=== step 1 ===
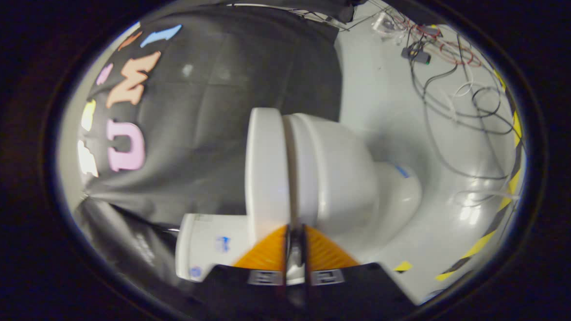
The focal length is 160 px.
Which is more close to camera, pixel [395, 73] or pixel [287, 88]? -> pixel [395, 73]
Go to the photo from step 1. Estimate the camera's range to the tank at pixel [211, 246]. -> around 37.0cm
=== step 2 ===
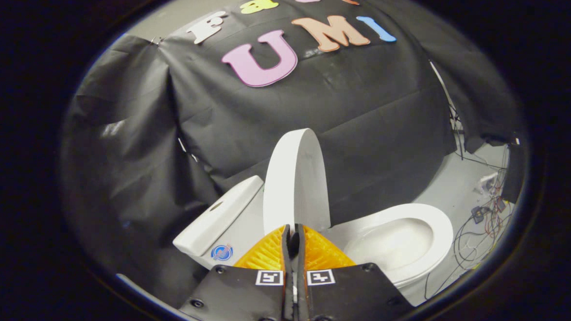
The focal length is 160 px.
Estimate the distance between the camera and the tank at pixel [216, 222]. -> around 27.0cm
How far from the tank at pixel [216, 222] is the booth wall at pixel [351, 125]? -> around 60.6cm
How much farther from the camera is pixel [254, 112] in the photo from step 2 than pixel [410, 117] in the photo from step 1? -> 23.2cm
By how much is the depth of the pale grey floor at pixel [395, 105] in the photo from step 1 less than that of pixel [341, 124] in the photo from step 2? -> 17.1cm
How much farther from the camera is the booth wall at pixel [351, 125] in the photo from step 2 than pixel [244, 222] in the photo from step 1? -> 11.5cm
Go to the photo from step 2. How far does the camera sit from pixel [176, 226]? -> around 32.7cm
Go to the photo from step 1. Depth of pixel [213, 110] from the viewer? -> around 58.7cm
